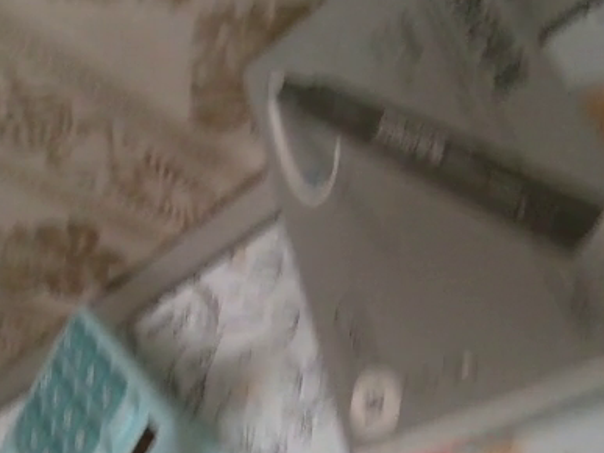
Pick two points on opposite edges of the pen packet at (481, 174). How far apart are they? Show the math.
True size ≈ 8.5 cm
Opposite edges: (292, 250), (600, 127)
Size in pixels = √((600 − 292)² + (250 − 127)²) = 332 px
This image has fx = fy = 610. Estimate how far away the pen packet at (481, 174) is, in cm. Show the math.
Distance = focal length × true size ÷ size in pixels = 610 × 8.5 ÷ 332 = 15.6 cm
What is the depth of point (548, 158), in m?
0.142
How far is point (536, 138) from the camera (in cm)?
14.6
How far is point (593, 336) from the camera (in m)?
0.128
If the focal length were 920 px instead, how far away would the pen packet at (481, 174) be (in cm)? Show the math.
Distance = focal length × true size ÷ size in pixels = 920 × 8.5 ÷ 332 = 23.6 cm
